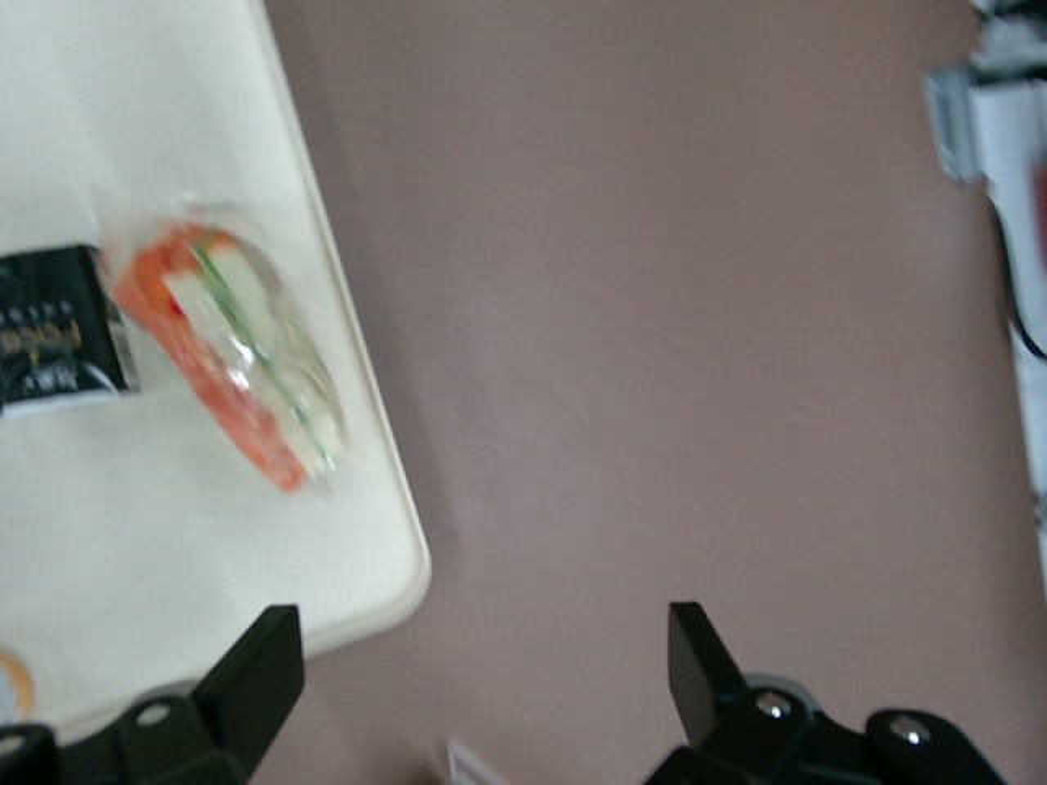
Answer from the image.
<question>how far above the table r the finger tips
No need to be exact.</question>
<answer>0.21 m</answer>
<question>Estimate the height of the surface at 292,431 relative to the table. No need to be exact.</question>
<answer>0.03 m</answer>
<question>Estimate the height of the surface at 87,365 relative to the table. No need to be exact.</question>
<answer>0.03 m</answer>
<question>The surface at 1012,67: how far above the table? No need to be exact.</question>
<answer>0.03 m</answer>
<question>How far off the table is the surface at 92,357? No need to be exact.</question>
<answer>0.03 m</answer>
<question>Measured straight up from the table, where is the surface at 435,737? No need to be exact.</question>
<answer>0.00 m</answer>
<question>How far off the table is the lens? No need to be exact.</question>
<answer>0.36 m</answer>
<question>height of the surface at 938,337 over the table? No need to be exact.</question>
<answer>0.00 m</answer>
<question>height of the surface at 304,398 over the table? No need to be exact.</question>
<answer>0.03 m</answer>
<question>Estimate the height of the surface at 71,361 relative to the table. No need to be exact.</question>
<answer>0.03 m</answer>
